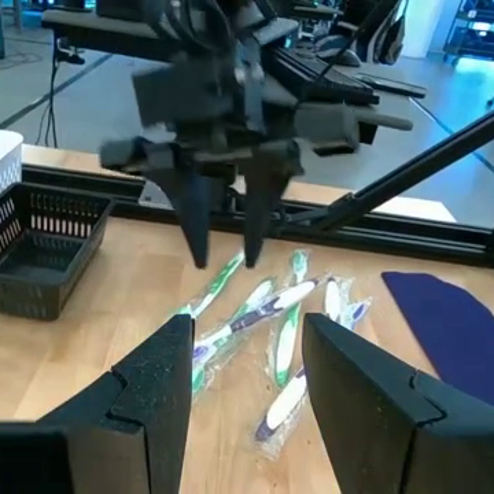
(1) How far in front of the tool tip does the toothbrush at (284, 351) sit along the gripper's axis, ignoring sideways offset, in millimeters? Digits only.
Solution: 223
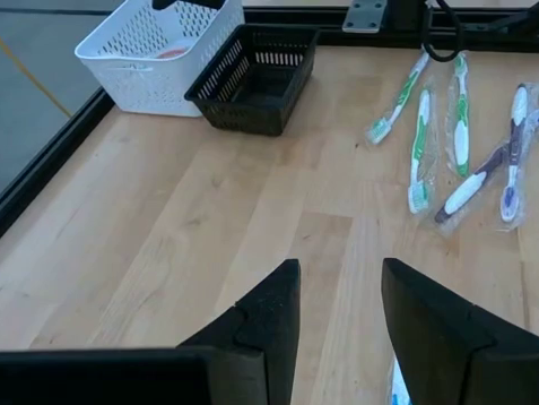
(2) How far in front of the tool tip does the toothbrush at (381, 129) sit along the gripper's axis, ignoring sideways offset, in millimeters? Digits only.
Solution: 301
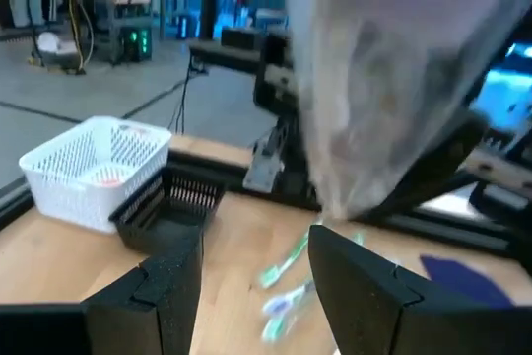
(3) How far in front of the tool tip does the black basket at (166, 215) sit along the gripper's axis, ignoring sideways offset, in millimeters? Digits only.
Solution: 338
